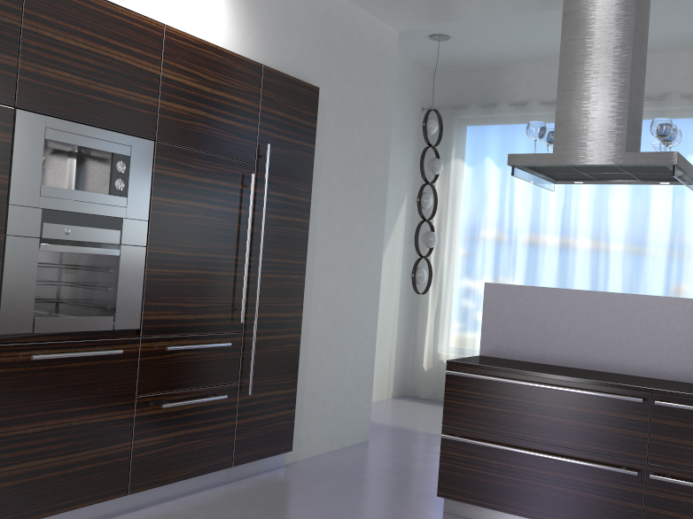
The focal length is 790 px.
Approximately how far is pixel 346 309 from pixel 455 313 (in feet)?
8.54

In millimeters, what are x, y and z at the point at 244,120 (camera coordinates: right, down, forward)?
(-593, -809, 4559)

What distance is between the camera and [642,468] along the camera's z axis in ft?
12.5

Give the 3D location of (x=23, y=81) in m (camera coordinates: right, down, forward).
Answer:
(-1.37, -0.75, 3.35)

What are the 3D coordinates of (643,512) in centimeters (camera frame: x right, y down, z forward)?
(144, 123, 380)

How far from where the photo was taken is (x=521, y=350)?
4.65 metres

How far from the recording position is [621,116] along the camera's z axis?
4463 millimetres

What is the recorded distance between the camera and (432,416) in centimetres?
730

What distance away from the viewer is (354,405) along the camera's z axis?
5.90m

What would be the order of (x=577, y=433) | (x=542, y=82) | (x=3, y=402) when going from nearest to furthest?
(x=3, y=402) → (x=577, y=433) → (x=542, y=82)

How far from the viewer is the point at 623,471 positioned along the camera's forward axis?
3808 mm

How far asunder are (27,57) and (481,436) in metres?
2.92

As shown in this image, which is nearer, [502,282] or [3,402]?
[3,402]

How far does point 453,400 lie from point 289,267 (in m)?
1.37

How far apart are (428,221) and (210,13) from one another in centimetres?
340

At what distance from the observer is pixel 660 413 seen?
378 centimetres

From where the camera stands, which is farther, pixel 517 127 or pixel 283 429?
pixel 517 127

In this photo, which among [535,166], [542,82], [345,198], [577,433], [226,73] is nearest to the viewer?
[577,433]

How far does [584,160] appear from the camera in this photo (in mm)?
4568

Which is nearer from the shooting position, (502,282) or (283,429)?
(283,429)

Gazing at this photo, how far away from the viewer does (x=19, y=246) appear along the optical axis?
3.37 metres

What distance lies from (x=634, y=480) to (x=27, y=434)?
112 inches

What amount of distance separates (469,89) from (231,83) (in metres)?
4.29
